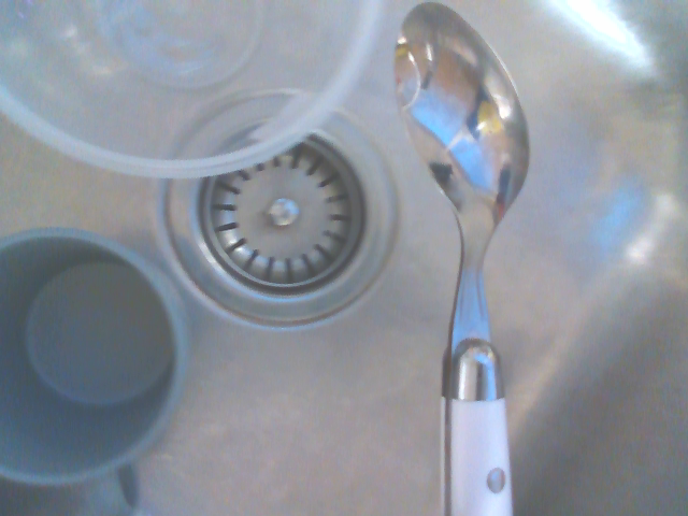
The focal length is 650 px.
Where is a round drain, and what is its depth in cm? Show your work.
Pixel: (283, 217)
Edge pixels: (213, 252), (360, 194)
Apparent size = sqrt((360 - 213)^2 + (252 - 194)^2) = 158 px
Physical size ≈ 7.8 cm
Distance = focal length * physical size / apparent size = 650 * 7.8 / 158 = 32.1 cm
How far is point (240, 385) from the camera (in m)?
0.320
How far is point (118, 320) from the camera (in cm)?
30.2
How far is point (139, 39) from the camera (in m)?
0.306
